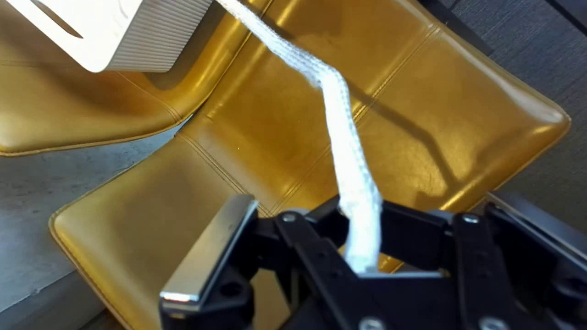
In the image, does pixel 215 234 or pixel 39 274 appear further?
pixel 39 274

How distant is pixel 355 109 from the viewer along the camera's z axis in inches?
21.07

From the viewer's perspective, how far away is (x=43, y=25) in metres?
0.449

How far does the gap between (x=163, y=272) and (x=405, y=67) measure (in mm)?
436

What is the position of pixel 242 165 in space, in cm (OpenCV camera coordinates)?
(-8.7, 0.0, 58.0)

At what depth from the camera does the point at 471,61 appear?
0.493 meters

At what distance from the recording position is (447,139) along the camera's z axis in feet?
1.668

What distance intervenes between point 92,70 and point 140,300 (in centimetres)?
29.7

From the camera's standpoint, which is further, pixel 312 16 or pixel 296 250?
pixel 312 16

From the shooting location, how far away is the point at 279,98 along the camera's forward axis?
55.3 centimetres

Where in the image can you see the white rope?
(341, 126)

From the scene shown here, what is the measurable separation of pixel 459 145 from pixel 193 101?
42.6 centimetres

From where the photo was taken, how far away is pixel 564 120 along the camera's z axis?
0.468m

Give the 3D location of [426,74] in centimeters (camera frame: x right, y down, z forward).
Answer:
(20.0, -13.7, 50.5)

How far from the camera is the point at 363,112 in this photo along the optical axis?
53.3 centimetres

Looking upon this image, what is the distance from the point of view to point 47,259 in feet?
1.840

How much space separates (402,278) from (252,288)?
0.140 feet

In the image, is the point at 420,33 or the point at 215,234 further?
the point at 420,33
